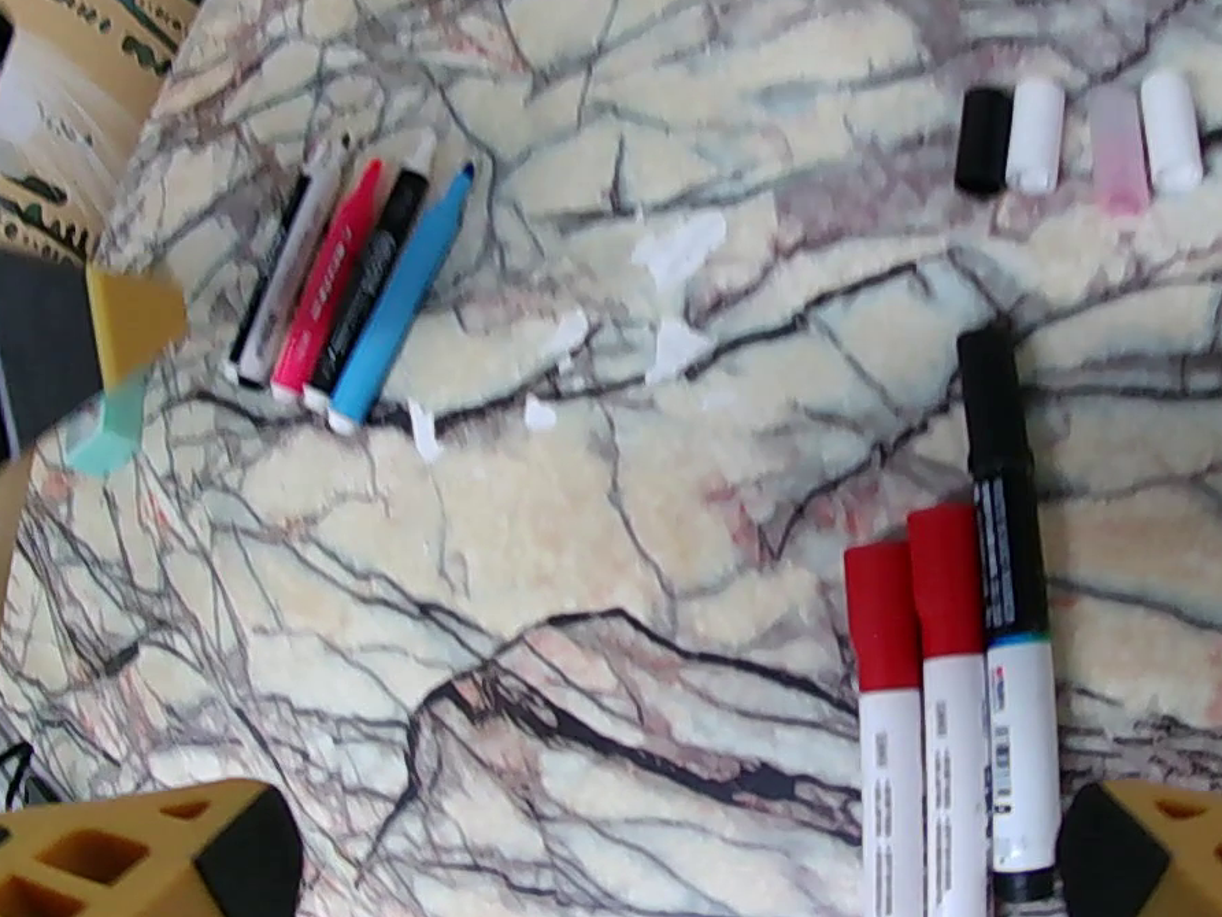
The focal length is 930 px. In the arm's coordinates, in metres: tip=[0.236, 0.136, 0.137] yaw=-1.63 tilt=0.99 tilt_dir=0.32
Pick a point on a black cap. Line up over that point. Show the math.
Black cap: at (984, 132)
Where the gripper would land: (973, 729)
Gap right in the image: about 0.020 m
Gap up in the image: about 0.159 m
Image right, in the arm's axes = (cos(yaw), sin(yaw)) = (cos(-1.63), sin(-1.63)) = (-0.059, -0.998)
Image up, in the arm's axes = (-sin(yaw), cos(yaw)) = (0.998, -0.059)
Move = gap right * image right + gap up * image up = 0.020 * (-0.059, -0.998) + 0.159 * (0.998, -0.059) = (0.158, -0.029) m
Goal = tip + move = (0.236, 0.136) + (0.158, -0.029) = (0.394, 0.107) m
Length of the move = sqrt(0.158^2 + (-0.029)^2) = 0.161 m
Lined up to begin with (within 0.02 m)? 0.161 >= 0.02, so no
